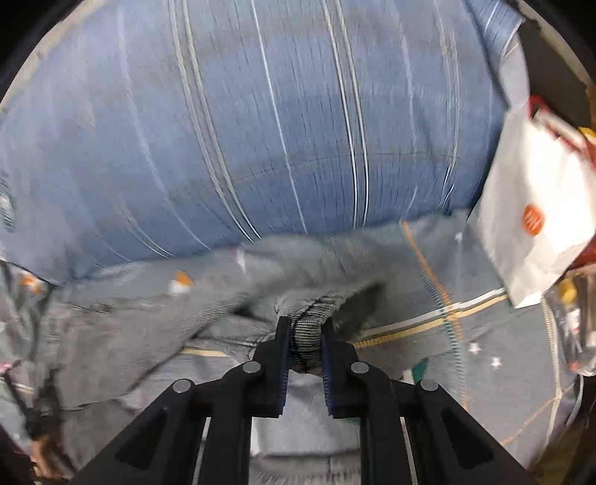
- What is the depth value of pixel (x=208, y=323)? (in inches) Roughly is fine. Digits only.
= 9
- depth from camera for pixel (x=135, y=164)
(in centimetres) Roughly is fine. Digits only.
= 24
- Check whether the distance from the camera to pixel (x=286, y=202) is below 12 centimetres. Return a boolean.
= false
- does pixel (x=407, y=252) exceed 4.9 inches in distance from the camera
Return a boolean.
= true
